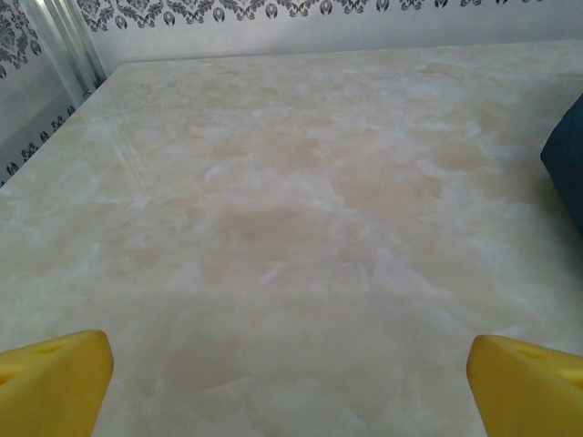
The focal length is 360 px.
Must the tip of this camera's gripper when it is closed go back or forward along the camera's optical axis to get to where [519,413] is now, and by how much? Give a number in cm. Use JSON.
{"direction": "back", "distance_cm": 1.9}

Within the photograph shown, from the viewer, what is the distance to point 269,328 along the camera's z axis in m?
0.176

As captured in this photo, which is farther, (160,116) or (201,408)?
(160,116)

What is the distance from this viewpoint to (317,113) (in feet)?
1.029

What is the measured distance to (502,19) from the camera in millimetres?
375

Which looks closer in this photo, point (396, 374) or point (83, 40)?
point (396, 374)

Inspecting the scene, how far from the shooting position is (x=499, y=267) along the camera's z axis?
188 millimetres

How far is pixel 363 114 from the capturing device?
1.005ft

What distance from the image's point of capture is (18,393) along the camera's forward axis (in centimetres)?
6.4

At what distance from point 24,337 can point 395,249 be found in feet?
0.671

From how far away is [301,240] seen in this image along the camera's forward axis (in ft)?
0.702

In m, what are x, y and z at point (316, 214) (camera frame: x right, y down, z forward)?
(0.020, -0.005, 0.228)

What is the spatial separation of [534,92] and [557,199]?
0.459 feet

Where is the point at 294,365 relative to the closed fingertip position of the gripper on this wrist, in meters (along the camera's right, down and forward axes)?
(0.003, 0.031, 0.069)

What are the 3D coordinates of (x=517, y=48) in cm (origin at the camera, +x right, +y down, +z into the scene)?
(24.1, -18.0, 36.8)

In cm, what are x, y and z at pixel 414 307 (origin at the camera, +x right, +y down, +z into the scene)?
(6.4, 4.2, 17.7)

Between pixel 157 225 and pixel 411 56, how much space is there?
0.313 m

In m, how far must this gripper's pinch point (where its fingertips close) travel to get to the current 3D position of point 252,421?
0.074

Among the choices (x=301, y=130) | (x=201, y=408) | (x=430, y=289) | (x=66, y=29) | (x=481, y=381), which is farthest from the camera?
(x=66, y=29)

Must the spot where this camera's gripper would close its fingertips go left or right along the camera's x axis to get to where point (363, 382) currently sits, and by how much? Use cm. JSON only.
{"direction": "right", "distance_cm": 3.3}

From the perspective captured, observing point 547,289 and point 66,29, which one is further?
point 66,29

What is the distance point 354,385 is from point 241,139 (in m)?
0.209

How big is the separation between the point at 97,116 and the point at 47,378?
0.340 metres

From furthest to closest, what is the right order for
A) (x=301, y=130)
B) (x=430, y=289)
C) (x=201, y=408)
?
(x=301, y=130), (x=430, y=289), (x=201, y=408)

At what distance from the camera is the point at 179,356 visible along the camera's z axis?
170 mm

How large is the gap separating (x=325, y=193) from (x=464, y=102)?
0.537 feet

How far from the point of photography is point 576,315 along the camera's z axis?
0.166m
